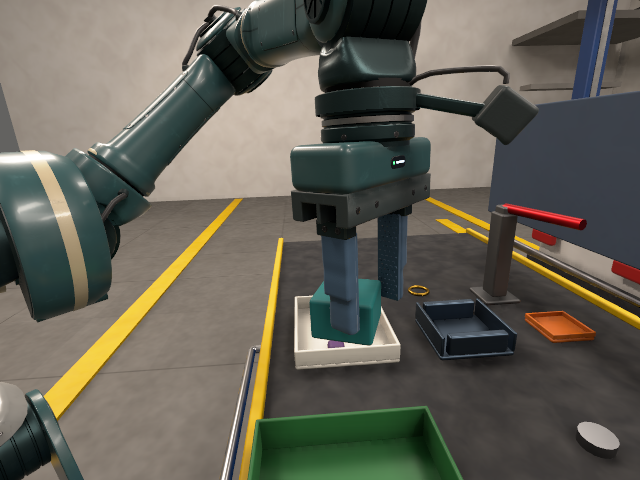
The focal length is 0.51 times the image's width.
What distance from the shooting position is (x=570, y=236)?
2.584ft

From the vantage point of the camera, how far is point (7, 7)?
5.514 metres

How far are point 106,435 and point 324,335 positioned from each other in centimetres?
155.8

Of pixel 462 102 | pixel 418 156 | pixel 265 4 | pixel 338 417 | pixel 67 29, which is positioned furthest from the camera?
pixel 67 29

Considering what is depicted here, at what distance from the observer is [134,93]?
6.008 metres

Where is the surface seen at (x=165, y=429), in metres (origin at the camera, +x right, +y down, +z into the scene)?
(-0.629, 0.771, 1.375)

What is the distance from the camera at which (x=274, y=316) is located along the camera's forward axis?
0.715 metres

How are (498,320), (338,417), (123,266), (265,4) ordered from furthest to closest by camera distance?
(123,266) → (498,320) → (338,417) → (265,4)

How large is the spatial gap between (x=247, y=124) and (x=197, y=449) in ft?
19.275

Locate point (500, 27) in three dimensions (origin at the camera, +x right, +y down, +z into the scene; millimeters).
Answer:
(3260, -3838, 6103)

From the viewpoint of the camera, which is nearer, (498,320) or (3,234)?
(3,234)

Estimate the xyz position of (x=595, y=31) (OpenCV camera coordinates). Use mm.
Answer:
(3415, -2585, 4189)

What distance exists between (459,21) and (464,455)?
290.04 inches

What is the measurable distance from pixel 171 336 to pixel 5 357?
34.45 inches

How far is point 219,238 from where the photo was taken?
3990mm

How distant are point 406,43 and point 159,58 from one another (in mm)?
7025

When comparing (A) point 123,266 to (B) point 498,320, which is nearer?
(B) point 498,320

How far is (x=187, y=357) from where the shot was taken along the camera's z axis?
1.825 metres

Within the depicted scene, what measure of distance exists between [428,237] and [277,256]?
1.861 feet

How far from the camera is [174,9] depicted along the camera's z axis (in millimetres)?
5680

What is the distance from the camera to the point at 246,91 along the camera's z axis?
458 millimetres

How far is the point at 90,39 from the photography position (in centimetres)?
572.3

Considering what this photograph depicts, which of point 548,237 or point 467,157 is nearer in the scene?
point 548,237
